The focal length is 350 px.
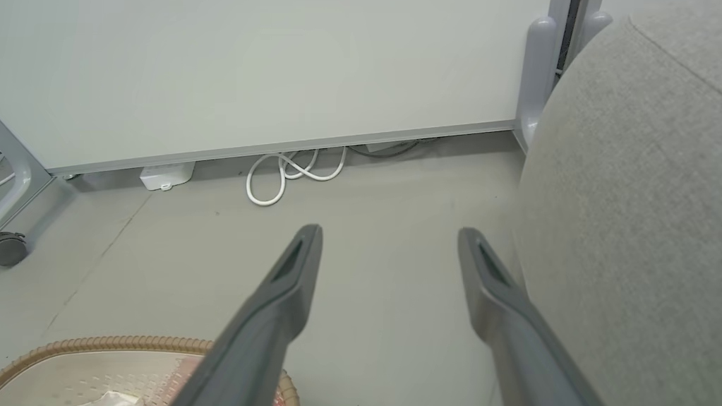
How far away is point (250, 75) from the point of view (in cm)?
56.5

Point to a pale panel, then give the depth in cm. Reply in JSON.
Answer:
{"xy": [260, 51], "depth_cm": 53.7}

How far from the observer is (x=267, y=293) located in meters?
0.08

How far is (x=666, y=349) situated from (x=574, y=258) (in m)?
0.09

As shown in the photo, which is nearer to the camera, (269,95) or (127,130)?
(269,95)

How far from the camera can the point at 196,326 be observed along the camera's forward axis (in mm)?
488

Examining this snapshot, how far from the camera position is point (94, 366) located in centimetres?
32.4

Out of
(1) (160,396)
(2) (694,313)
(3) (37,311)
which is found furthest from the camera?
(3) (37,311)

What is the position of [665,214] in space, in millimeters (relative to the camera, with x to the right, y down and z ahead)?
(130, 5, 134)

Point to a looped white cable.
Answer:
(290, 172)

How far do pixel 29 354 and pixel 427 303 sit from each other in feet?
1.32

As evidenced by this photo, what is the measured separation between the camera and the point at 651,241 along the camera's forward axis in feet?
0.46

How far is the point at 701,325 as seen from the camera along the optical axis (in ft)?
0.35

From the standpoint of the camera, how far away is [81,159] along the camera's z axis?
2.315ft

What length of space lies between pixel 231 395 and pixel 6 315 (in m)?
0.76

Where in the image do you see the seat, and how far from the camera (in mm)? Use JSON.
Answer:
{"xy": [684, 215], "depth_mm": 125}

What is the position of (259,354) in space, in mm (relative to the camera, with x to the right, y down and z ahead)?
(-20, 30, 68)

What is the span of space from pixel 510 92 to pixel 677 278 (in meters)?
0.49

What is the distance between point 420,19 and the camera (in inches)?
19.18

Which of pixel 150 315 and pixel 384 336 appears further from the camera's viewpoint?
pixel 150 315
